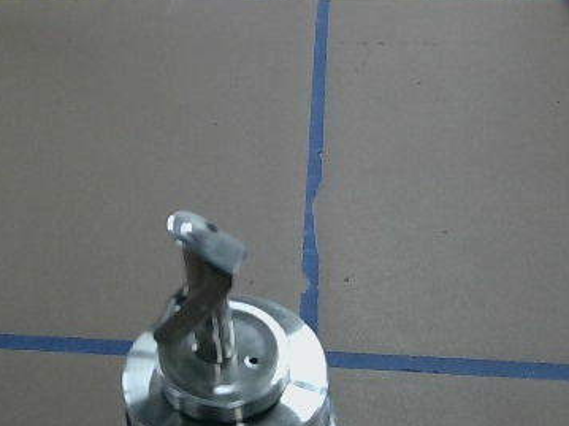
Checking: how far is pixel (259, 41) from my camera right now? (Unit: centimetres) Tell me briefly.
That's 62.7 cm.
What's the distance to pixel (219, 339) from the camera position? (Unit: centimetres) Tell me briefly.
16.7 cm, roughly.
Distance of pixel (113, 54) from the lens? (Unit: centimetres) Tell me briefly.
61.2 cm, roughly.
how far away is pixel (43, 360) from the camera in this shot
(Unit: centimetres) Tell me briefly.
Looks like 37.9 cm.
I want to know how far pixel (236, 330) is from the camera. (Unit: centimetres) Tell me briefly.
Looks like 17.8 cm.
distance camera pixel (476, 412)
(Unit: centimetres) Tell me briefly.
Approximately 36.3 cm.
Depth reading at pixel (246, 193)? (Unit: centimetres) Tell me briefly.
Approximately 48.3 cm.
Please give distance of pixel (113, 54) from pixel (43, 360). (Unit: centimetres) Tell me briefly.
About 31.5 cm.
